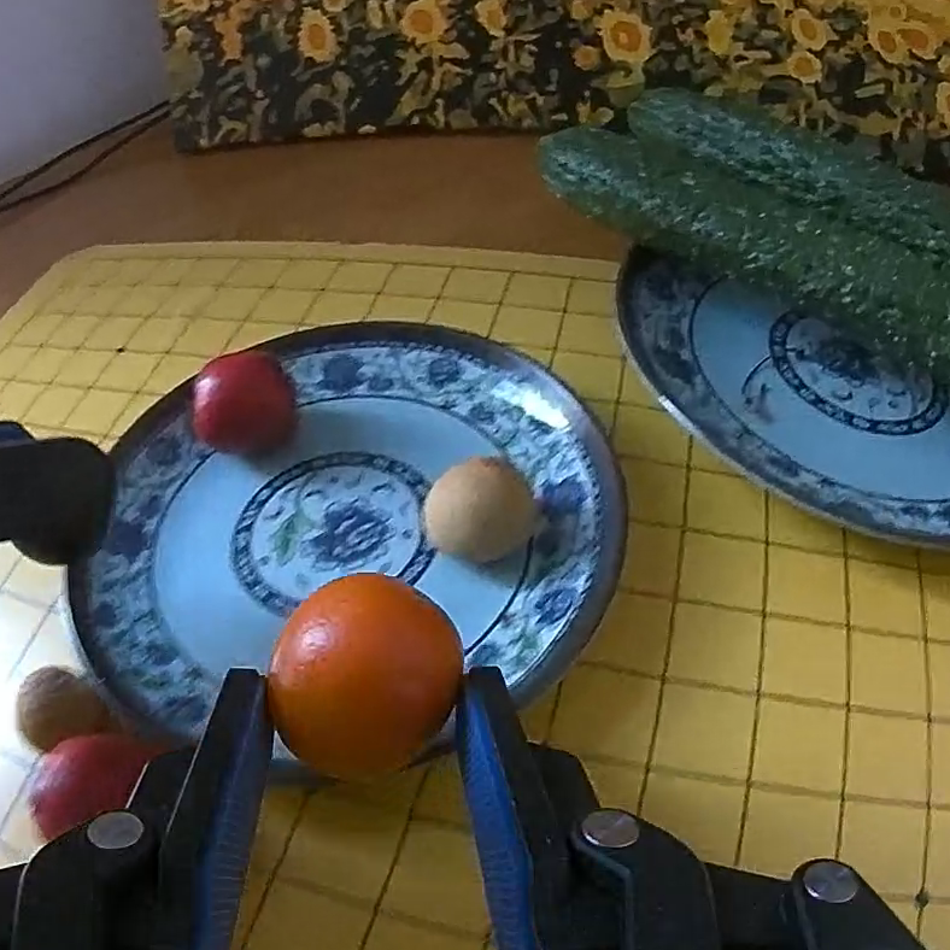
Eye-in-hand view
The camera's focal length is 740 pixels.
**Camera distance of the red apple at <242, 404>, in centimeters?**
around 20.3 centimeters

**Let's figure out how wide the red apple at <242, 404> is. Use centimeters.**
around 3.0 centimeters

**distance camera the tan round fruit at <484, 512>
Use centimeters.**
around 16.8 centimeters

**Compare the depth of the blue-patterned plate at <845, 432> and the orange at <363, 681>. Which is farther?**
the blue-patterned plate

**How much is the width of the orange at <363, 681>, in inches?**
around 1.1 inches

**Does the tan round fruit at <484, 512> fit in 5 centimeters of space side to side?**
yes

